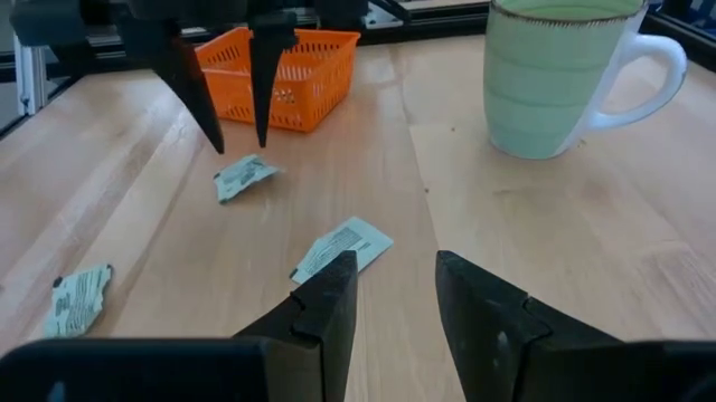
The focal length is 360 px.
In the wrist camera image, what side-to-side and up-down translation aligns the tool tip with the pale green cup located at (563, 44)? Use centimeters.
10.4 centimeters to the right, then 6.9 centimeters up
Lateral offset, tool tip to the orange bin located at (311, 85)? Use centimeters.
5.1 centimeters to the left
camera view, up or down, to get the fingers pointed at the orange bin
up
